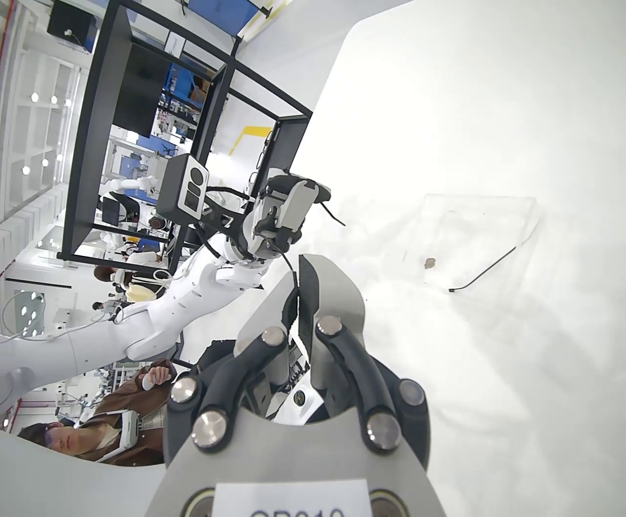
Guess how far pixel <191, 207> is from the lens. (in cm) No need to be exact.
about 24 cm

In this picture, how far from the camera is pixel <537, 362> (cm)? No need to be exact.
about 18 cm

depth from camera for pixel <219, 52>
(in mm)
about 670 mm

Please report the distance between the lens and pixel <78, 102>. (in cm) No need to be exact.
about 351 cm

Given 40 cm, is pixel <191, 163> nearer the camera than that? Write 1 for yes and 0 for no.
1

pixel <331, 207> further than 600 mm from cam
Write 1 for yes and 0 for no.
0

